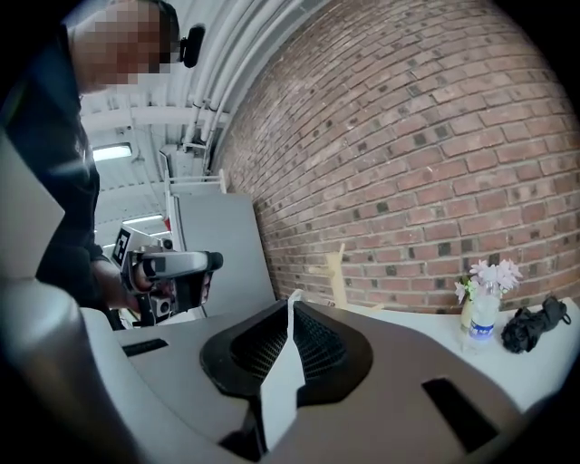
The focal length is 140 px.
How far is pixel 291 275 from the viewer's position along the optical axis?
0.905 m

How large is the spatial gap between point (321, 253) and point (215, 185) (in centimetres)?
143.2

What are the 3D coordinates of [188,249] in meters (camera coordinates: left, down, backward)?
(0.570, 0.098, -0.668)

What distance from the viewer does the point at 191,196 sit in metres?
0.716

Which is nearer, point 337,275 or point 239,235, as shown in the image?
point 337,275

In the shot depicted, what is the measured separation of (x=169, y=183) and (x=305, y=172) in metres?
1.328

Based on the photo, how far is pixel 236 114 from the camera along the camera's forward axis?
1175 mm

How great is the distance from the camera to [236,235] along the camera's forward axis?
88.2 cm

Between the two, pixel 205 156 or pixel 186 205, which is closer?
pixel 186 205

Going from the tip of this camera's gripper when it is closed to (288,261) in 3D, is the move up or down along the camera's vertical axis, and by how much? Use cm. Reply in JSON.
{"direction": "down", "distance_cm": 14.1}

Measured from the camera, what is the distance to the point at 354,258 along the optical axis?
0.549 metres

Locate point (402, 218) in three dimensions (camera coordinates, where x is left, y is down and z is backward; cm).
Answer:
(-38.5, -4.6, -38.7)

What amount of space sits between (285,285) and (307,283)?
0.248m

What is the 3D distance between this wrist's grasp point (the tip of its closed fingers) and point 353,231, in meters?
0.511

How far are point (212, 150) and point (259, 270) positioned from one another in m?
2.223

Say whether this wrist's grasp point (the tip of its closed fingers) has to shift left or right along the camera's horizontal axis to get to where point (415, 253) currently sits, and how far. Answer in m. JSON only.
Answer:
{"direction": "right", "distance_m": 0.435}

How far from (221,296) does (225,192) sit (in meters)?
1.106

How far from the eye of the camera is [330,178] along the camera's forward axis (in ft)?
1.871

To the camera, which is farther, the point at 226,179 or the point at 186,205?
the point at 226,179

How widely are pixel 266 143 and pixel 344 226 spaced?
77.2 cm

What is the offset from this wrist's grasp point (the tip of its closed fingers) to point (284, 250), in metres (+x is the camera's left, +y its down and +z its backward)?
(0.028, 0.070, -0.807)

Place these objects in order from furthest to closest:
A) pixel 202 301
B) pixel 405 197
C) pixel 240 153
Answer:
pixel 240 153
pixel 405 197
pixel 202 301

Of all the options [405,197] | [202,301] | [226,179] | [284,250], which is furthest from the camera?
[226,179]

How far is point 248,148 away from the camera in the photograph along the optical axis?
1.056 m

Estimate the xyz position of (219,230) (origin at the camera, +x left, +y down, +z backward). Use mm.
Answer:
(438, -11, -810)

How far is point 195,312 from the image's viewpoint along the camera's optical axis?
2.059 feet

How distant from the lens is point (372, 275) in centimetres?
49.8
